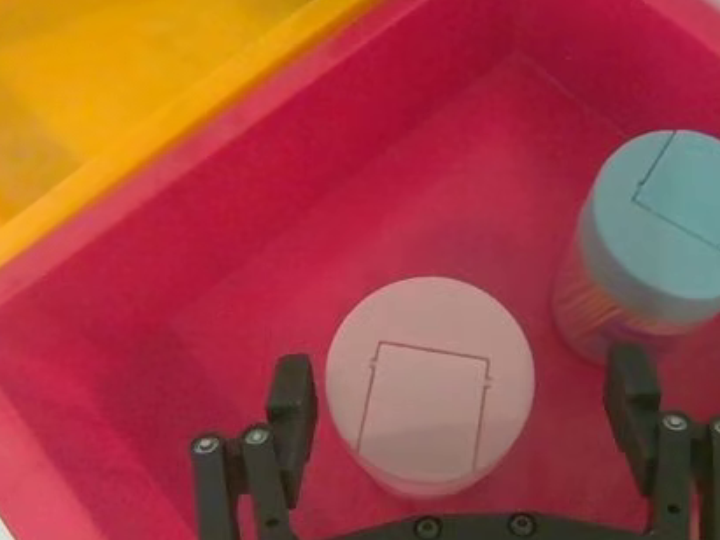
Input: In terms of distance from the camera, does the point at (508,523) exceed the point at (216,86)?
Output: No.
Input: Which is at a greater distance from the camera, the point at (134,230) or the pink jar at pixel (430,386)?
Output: Of the pair the point at (134,230) and the pink jar at pixel (430,386), the one farther out is the point at (134,230).
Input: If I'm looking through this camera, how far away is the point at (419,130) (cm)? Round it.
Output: The depth of the point at (419,130) is 28 cm.
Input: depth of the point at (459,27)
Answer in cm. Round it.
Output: From the viewpoint of this photo, the point at (459,27) is 25 cm away.
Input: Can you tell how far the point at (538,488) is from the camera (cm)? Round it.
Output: From the viewpoint of this photo, the point at (538,488) is 23 cm away.
